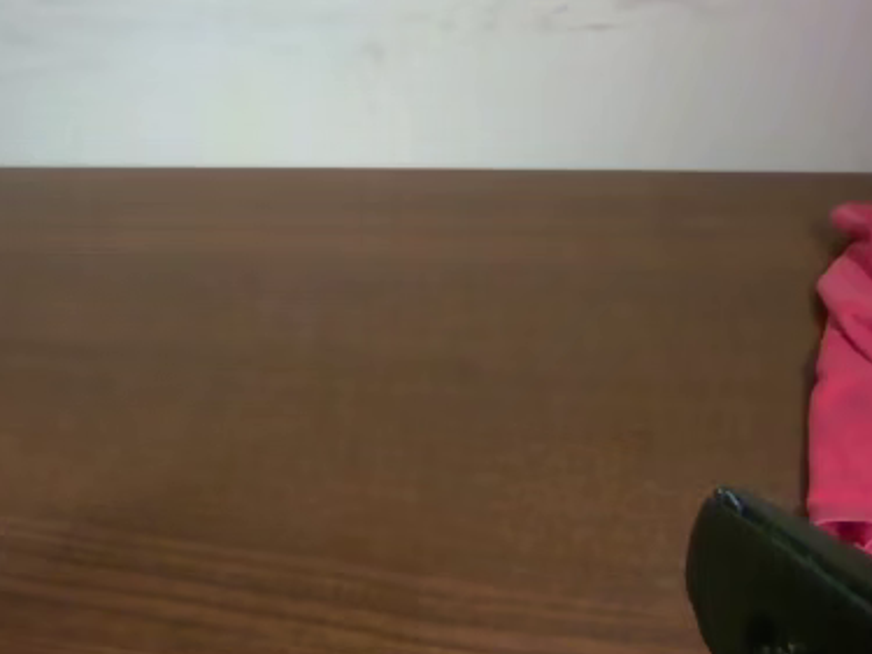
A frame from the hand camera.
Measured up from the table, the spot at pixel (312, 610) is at zero centimetres.
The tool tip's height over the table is eighteen centimetres.
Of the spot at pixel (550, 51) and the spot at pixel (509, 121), the spot at pixel (550, 51) is higher.
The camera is twenty-five centimetres above the table.
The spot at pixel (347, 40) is eleven centimetres above the table.
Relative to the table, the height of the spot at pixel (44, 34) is twelve centimetres.
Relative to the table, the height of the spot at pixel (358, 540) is zero centimetres.
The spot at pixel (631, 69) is eight centimetres above the table.
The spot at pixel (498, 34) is eleven centimetres above the table.
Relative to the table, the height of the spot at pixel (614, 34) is ten centimetres.
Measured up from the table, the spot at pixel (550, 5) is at thirteen centimetres.
